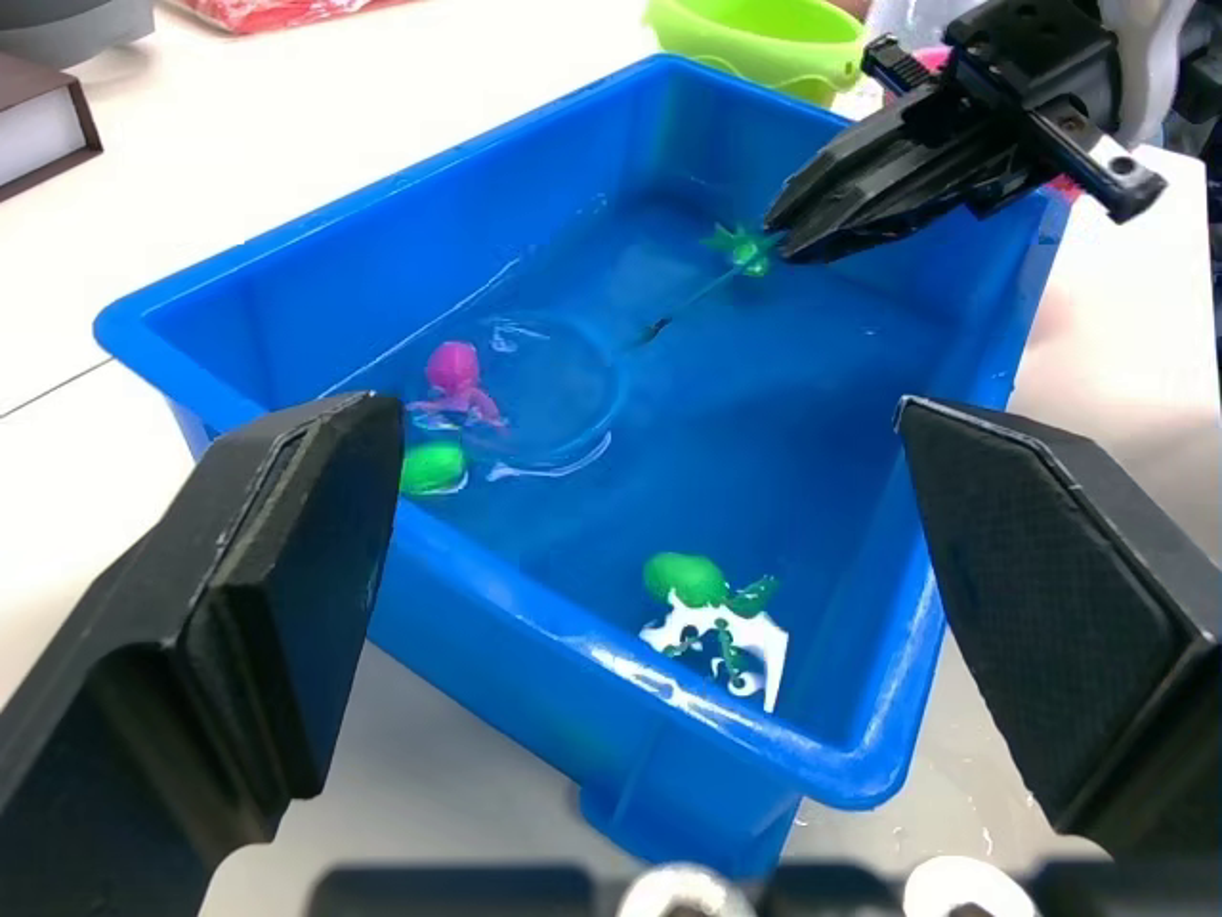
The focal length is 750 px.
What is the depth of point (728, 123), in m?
0.340
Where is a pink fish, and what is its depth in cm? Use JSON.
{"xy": [455, 373], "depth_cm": 24.2}
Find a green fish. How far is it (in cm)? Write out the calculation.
Pixel: (434, 469)
Edge pixels: (429, 443), (436, 494)
Apparent size = sqrt((436 - 429)^2 + (494 - 443)^2) = 51 px
Real size ≈ 1.5 cm
Distance from the camera = focal length * real size / apparent size = 750 * 1.5 / 51 = 22.1 cm
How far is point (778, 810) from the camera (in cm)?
14.0
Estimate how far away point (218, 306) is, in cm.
18.3
